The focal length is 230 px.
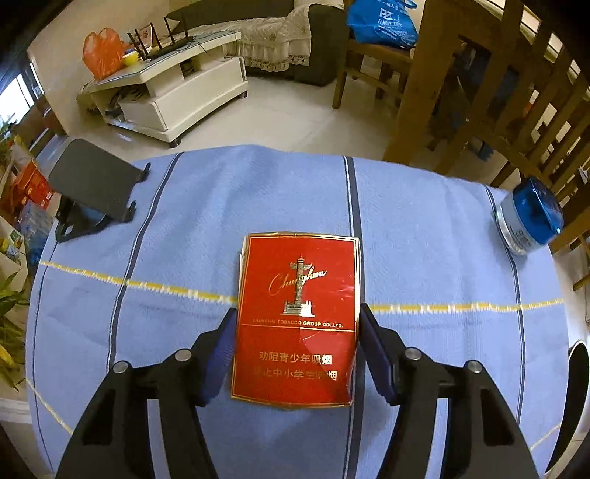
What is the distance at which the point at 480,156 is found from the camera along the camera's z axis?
0.894 m

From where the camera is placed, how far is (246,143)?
87.2 cm

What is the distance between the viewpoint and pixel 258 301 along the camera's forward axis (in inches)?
4.43

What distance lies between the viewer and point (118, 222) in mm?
157

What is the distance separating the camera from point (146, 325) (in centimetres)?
12.1

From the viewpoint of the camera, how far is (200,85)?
2.621ft

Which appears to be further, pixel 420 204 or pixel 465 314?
pixel 420 204

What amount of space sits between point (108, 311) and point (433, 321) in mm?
228

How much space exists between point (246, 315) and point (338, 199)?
100 millimetres

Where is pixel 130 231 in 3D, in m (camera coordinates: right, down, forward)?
(-0.139, -0.020, 0.152)

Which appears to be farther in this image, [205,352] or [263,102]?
[263,102]

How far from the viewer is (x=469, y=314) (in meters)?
0.119

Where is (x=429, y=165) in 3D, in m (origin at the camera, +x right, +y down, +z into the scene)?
(0.591, -0.398, 0.828)

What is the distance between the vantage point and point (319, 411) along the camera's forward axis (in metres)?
0.102

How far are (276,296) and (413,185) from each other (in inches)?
5.56

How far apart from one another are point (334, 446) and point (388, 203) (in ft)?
0.540

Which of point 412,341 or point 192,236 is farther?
point 192,236

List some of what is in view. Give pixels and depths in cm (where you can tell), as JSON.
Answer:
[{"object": "red cigarette pack", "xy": [299, 317], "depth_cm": 10.7}, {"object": "black stand", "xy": [92, 184]}, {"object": "blue tablecloth", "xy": [424, 258], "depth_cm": 13.7}]
